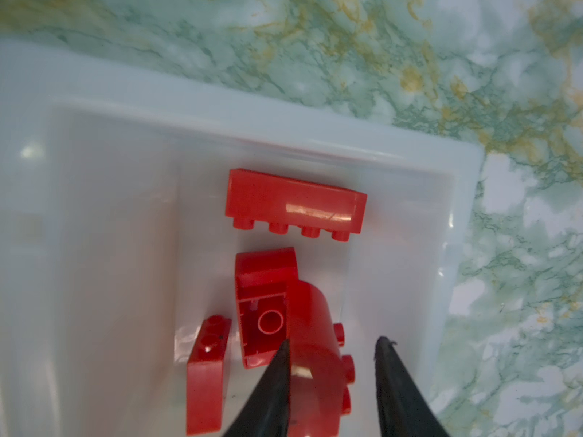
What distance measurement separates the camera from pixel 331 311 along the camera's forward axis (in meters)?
0.161

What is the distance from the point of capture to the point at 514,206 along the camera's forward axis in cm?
16.2

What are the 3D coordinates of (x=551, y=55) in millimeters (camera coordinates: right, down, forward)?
(183, -109, 141)

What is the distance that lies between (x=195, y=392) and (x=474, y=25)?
0.248m

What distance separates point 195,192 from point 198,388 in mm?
88

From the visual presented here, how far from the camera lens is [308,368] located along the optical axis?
0.076 meters

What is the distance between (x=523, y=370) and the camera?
0.640 ft

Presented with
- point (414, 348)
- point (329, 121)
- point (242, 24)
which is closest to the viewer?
point (329, 121)

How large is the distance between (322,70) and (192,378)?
16.0cm

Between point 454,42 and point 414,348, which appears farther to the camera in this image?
point 454,42

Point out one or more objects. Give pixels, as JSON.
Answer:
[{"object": "curved red brick", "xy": [312, 321]}]

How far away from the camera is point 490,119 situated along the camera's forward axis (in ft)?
0.482

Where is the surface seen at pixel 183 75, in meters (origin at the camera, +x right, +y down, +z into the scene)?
(-0.051, -0.066, 0.130)

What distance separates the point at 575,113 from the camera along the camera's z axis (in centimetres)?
15.1

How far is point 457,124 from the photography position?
0.146 meters

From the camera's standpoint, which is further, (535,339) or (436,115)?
(535,339)

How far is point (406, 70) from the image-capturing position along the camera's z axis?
0.449 feet

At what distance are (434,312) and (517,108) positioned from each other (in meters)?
0.165
